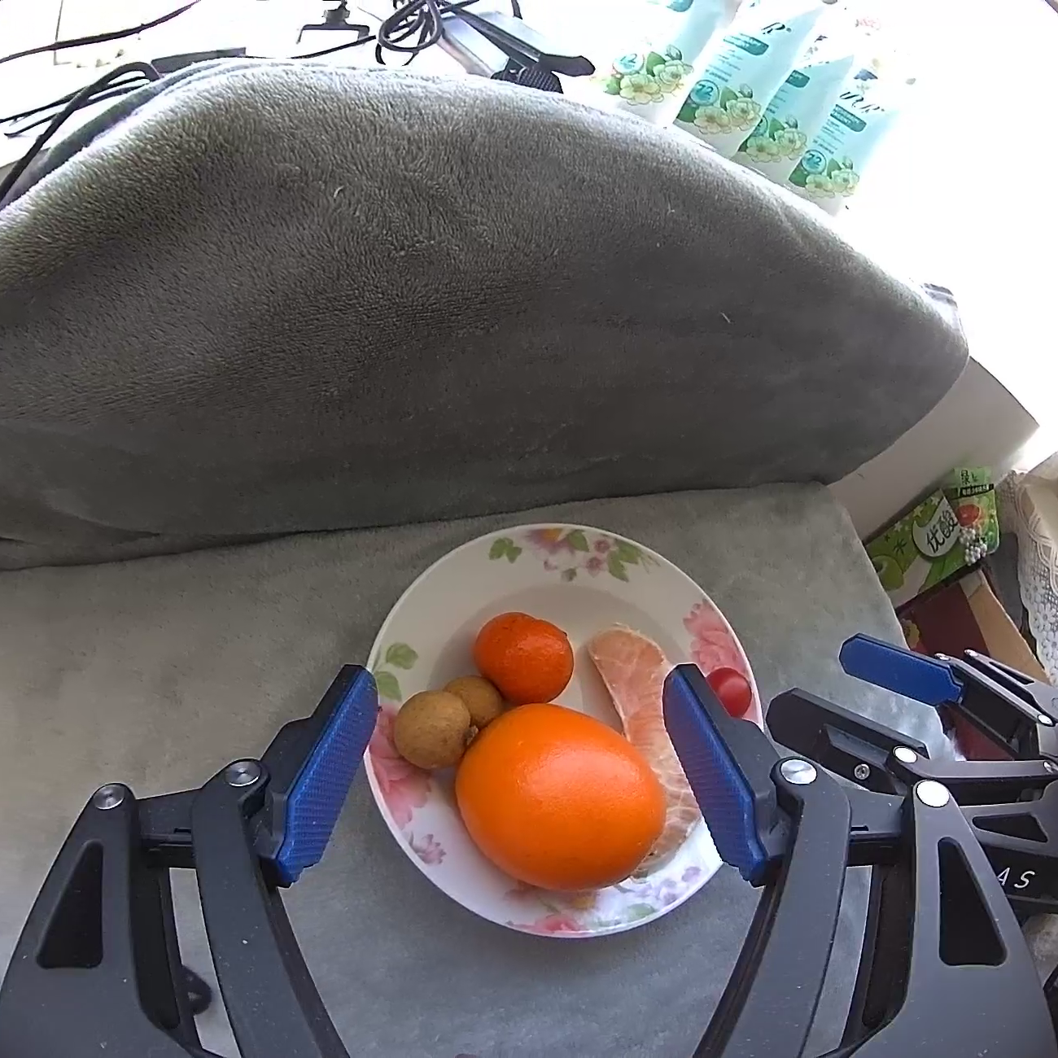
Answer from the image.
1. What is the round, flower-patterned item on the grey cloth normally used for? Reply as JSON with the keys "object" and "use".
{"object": "plate", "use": "holding or serving food"}
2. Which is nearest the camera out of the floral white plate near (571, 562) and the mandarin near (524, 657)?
The mandarin, by the look of it.
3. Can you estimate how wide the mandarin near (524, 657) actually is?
Around 4.1 cm, I'd say.
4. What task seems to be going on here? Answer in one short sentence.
A gripper seems to be picking up or arranging fruit.
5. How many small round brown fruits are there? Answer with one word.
Two
